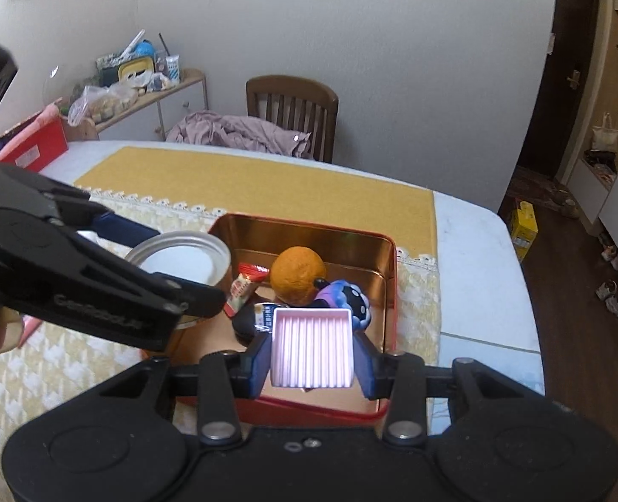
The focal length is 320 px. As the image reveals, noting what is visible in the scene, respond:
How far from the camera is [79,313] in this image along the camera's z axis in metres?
0.083

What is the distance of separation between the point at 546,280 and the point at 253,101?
5.492ft

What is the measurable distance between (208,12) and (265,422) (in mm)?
1334

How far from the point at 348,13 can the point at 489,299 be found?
1014 millimetres

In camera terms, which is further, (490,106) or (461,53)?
(490,106)

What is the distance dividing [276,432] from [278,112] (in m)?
1.230

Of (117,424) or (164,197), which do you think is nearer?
(117,424)

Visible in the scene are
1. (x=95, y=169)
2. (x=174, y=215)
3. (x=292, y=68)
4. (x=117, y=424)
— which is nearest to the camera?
(x=117, y=424)

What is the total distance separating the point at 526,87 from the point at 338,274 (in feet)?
3.481

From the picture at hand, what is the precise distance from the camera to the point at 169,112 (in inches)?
38.98

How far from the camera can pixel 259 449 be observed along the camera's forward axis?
0.166 ft

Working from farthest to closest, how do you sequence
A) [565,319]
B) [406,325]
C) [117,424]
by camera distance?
[565,319] → [406,325] → [117,424]

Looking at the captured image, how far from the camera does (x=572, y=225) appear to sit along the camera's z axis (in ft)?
5.774

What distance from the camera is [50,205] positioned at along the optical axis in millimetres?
114

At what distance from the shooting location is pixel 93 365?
246mm

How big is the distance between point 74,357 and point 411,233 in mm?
430

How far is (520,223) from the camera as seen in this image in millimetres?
1171

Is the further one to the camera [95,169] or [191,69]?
[191,69]

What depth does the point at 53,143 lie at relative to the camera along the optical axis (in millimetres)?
612

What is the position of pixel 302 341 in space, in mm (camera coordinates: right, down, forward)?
(-3, 43, 149)

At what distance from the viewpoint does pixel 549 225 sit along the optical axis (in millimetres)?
1729

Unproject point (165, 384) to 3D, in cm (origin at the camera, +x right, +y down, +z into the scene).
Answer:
(-4.0, 3.7, 7.6)

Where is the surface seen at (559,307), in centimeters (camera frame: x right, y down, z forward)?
(125.4, 26.8, 120.4)
